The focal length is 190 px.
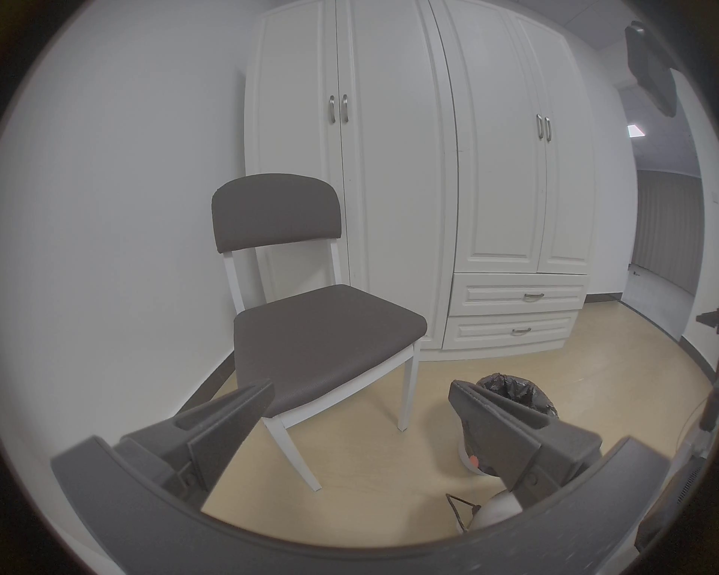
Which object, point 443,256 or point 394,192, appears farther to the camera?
point 443,256

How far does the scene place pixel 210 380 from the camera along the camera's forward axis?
66.6 centimetres

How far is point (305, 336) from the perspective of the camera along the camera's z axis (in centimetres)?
37.0

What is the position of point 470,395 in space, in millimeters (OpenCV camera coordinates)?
(48, 46, 70)

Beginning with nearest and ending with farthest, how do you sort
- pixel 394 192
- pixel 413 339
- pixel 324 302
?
pixel 413 339
pixel 324 302
pixel 394 192

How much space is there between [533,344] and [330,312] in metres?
1.045

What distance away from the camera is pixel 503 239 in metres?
0.619

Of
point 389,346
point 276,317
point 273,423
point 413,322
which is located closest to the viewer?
point 273,423

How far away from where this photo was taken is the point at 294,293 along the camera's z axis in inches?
31.41

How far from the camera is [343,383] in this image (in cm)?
28.4

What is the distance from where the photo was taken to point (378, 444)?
1.694ft

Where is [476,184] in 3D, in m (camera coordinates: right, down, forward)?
(0.410, -0.363, 0.565)

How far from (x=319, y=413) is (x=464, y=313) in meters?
0.694

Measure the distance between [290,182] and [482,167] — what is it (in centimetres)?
64.3

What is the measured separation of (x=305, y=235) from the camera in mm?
564

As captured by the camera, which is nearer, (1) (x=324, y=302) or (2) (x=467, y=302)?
(1) (x=324, y=302)

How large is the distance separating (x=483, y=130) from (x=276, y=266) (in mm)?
946

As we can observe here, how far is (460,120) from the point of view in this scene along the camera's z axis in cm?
48.7

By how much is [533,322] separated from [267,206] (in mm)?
1171

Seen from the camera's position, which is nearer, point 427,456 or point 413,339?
point 413,339

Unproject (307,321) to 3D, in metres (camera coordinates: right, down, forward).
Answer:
(-0.117, 0.076, 0.427)

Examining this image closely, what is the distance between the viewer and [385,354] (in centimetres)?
32.7

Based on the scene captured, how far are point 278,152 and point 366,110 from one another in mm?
351
